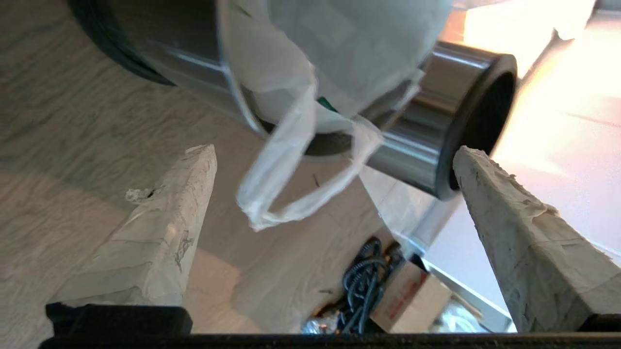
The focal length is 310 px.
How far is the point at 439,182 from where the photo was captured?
396 millimetres

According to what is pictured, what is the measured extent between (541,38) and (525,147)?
0.478m

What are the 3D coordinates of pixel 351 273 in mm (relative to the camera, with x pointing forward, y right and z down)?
(1072, 134, 335)

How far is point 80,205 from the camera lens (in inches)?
16.60

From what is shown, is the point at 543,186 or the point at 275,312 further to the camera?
the point at 543,186

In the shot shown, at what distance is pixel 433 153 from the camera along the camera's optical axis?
1.225 ft

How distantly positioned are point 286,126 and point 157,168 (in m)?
0.379

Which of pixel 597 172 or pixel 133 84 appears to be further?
pixel 597 172

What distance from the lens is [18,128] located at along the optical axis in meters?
0.346

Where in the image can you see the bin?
(193,53)

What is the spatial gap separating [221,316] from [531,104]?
136.5 centimetres

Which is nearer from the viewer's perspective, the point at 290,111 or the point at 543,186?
the point at 290,111

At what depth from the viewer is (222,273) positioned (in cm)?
66.9

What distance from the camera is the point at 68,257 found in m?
0.439

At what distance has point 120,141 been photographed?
0.422 m

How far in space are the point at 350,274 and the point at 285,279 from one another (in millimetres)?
312

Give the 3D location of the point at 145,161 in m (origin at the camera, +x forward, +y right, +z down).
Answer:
(0.457, -0.244, -0.021)

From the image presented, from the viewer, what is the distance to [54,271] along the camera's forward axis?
0.434 meters
